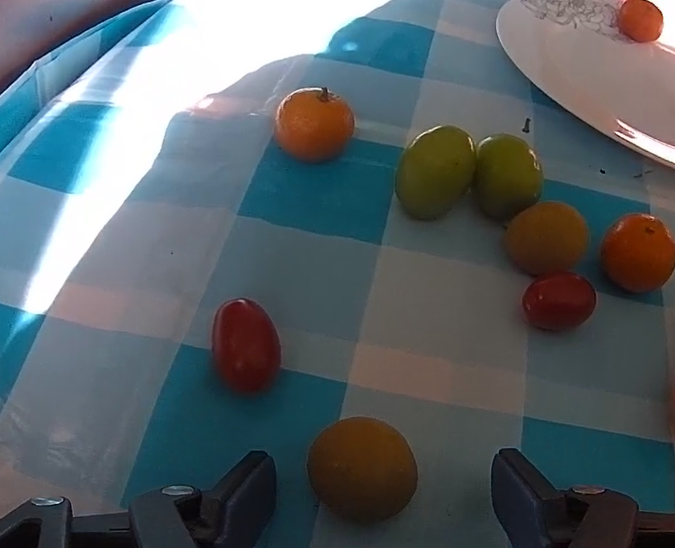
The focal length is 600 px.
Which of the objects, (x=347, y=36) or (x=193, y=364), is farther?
(x=347, y=36)

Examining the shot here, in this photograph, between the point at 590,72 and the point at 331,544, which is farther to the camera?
the point at 590,72

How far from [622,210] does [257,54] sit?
0.20m

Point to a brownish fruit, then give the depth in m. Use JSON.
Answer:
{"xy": [360, 468], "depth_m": 0.146}

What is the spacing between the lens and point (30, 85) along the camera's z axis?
259 mm

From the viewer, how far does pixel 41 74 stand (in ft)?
0.87

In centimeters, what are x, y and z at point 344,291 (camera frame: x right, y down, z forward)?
(0.2, 0.6, 20.5)

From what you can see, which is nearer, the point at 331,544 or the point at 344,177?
the point at 331,544

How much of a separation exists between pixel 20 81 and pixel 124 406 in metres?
0.18

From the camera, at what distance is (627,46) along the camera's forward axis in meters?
0.33

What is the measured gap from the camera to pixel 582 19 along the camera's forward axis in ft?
1.11

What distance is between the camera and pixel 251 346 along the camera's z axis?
17.4 centimetres

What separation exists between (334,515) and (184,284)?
0.310ft

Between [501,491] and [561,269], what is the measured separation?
0.332 ft

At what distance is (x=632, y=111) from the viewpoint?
28.2 centimetres

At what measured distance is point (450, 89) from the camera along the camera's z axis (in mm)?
283

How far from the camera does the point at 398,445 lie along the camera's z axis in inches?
5.96

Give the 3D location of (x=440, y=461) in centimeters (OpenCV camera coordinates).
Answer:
(3.0, 5.5, 16.9)
